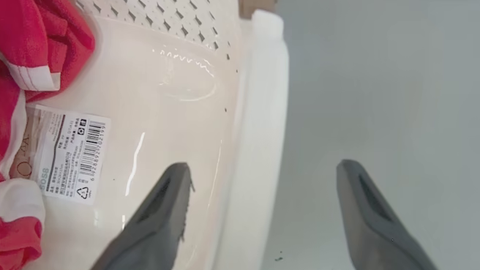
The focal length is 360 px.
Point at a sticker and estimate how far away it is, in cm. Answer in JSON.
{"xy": [60, 155], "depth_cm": 21.7}
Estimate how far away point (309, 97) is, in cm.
24.0
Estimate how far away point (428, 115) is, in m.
0.232
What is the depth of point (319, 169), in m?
0.233
